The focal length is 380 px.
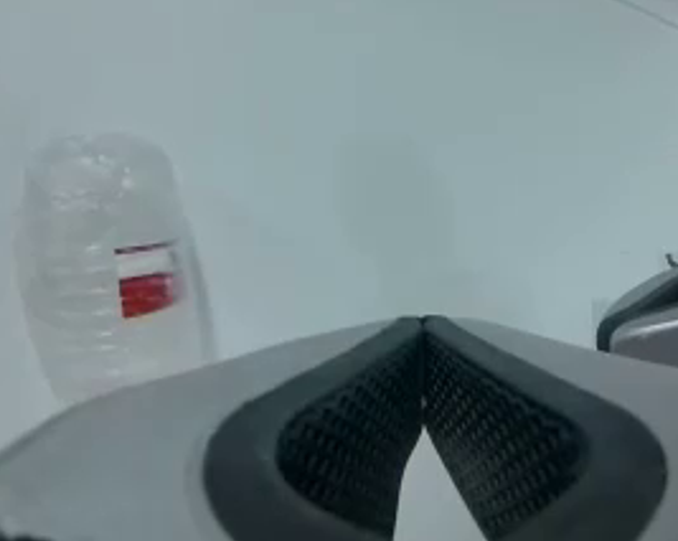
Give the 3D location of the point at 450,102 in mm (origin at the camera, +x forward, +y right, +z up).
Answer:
(872, 278, 415)

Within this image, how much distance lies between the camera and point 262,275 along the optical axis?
839mm

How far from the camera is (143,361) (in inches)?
23.40

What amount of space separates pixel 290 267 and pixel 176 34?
0.57 metres

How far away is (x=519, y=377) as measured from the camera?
7.5cm

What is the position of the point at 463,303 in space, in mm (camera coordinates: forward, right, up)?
(948, 302, -91)

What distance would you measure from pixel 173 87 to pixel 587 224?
1181 millimetres

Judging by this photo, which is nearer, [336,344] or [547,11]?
[336,344]

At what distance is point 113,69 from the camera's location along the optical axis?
714 millimetres

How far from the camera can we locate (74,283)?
1.755 feet

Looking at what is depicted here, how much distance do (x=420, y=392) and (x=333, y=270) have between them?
0.76 meters

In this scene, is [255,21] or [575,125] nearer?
[255,21]

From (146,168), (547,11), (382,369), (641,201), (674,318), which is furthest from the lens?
(641,201)

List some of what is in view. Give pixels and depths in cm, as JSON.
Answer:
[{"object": "big bottle", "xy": [113, 278], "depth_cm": 55.3}]

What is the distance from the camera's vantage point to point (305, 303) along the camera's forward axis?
865 millimetres

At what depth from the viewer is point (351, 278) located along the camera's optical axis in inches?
34.63

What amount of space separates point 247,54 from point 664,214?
1.49 metres

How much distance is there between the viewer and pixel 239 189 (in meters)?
0.80
